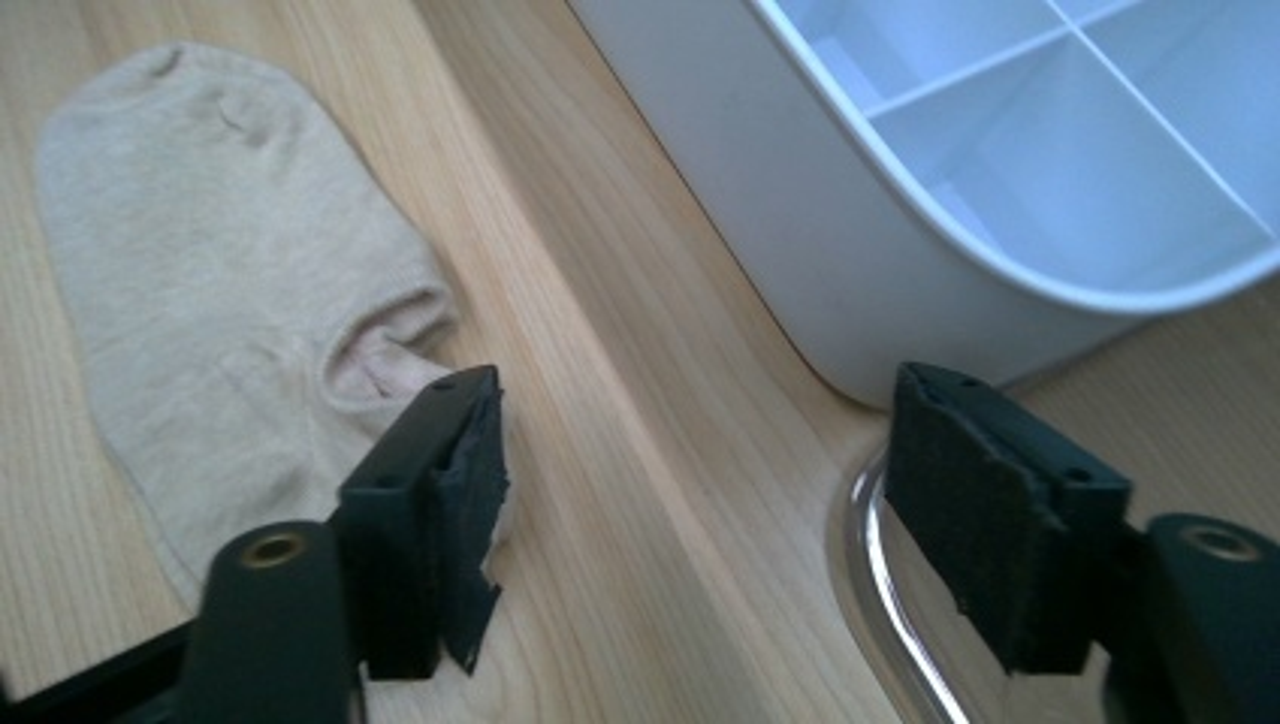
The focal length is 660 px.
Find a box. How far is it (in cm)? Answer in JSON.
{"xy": [970, 182], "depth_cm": 18.5}
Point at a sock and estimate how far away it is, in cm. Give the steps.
Pixel: (212, 288)
Opposite edges: (84, 381), (374, 186)
Size in pixels = √((374 - 84)² + (381 - 186)²) = 349 px
Actual size ≈ 8.6 cm
Depth = focal length × actual size / size in pixels = 660 × 8.6 / 349 = 16.3 cm
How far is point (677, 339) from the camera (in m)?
0.176
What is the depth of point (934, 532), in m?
0.088
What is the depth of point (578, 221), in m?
0.186
